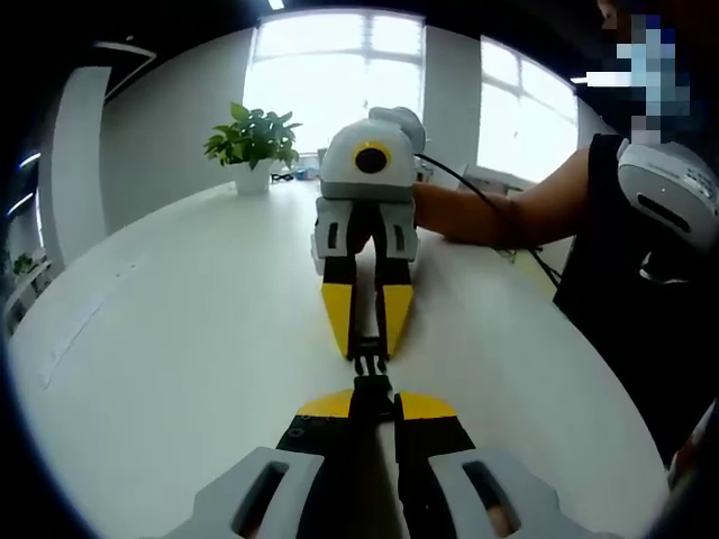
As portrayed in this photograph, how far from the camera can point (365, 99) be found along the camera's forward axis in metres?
1.792

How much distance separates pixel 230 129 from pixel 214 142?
0.300 ft

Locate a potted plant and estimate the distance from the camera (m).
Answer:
(252,146), 0.632 m

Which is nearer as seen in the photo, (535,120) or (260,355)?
(260,355)

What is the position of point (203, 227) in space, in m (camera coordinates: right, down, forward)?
(-0.362, -0.121, 0.416)

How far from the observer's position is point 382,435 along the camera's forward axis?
0.349 ft

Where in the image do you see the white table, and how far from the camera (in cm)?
(169, 337), 14.7 cm

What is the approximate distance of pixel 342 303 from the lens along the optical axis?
165 millimetres

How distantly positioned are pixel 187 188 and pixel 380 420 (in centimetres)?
282.6

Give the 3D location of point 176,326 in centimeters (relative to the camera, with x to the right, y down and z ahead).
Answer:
(-17.5, 3.9, 16.0)

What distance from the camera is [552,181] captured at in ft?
0.875

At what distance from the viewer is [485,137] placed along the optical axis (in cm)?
194.5

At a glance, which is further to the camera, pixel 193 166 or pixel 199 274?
pixel 193 166

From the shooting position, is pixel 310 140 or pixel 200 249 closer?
pixel 200 249

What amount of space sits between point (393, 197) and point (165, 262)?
13.83 inches

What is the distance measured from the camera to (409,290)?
17.5cm

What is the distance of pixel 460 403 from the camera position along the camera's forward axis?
12.3cm

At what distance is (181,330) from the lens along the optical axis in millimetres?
157

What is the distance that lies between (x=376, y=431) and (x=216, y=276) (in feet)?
0.793
